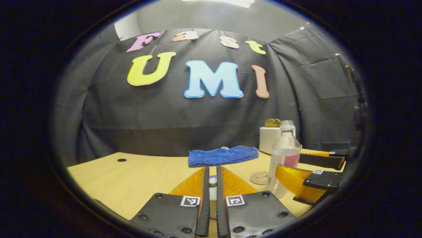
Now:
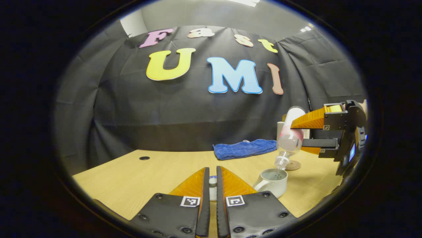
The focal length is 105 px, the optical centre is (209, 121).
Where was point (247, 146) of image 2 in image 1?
[223, 153]
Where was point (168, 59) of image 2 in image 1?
[148, 64]
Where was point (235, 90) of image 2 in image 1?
[212, 94]
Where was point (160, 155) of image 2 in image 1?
[136, 158]
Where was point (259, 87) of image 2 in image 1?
[240, 91]
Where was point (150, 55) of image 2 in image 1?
[133, 60]
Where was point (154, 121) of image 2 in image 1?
[132, 125]
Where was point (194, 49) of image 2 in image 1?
[175, 52]
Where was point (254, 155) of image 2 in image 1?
[228, 163]
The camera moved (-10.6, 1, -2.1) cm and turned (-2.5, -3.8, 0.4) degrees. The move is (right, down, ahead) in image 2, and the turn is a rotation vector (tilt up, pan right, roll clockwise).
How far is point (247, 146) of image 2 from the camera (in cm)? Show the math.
Same point in image 1: (223, 153)
Lens distortion: too large to triangulate
Estimated depth ≈ 57.8 cm
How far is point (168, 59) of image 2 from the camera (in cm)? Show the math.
Same point in image 1: (148, 64)
Lens distortion: too large to triangulate
Estimated depth ≈ 58.3 cm
